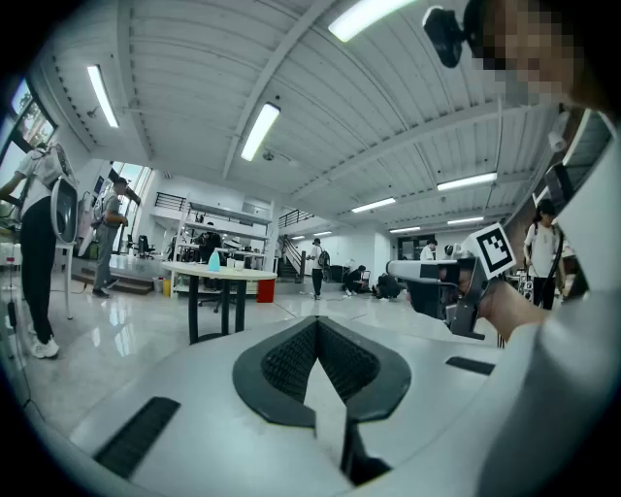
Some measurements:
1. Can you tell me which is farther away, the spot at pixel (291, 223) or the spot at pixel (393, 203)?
The farther one is the spot at pixel (291, 223).
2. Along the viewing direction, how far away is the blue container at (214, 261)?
I'd say 90 cm.
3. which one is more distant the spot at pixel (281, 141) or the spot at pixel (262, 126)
The spot at pixel (281, 141), by depth.
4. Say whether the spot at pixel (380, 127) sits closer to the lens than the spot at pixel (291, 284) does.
Yep.
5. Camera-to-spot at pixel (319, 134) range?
201 cm from the camera.
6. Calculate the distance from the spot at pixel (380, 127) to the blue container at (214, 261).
About 264 cm, straight-line.
